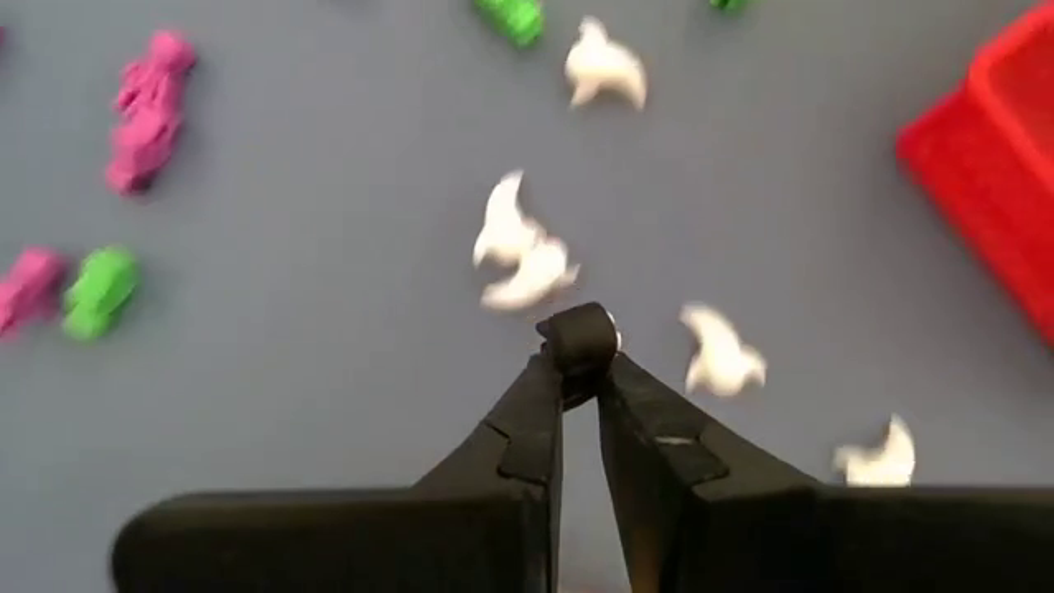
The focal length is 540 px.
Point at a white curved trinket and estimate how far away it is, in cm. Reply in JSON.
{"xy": [601, 66], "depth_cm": 19.0}
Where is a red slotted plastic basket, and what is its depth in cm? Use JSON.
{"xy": [975, 150], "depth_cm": 15.6}
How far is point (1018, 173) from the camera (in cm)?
14.7
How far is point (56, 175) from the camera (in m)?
0.21
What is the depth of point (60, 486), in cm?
20.9
